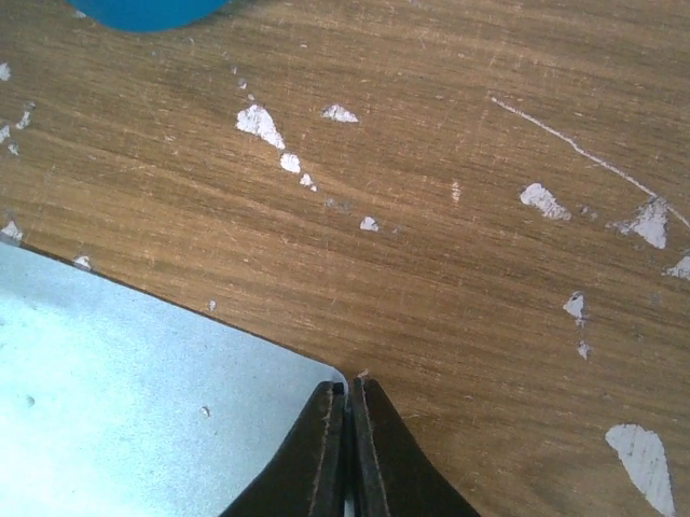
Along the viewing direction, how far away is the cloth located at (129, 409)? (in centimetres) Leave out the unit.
10.1

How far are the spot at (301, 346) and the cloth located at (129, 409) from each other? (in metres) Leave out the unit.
0.045

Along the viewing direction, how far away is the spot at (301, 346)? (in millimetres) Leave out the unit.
98

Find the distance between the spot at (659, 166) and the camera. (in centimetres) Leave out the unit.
9.2

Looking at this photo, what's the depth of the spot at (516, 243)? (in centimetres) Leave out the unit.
9.5

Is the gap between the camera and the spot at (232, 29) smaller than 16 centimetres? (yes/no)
Yes

